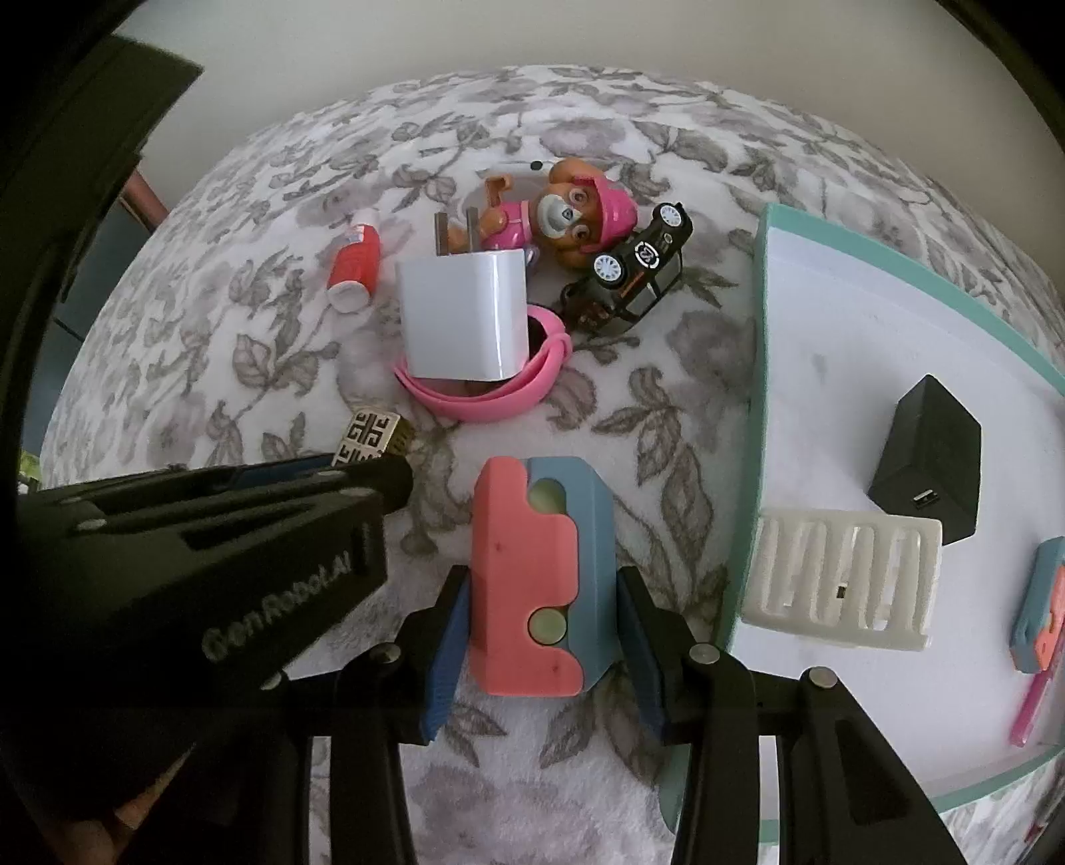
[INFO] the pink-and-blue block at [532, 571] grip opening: 4.0 centimeters
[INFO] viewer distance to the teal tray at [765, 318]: 11.0 centimeters
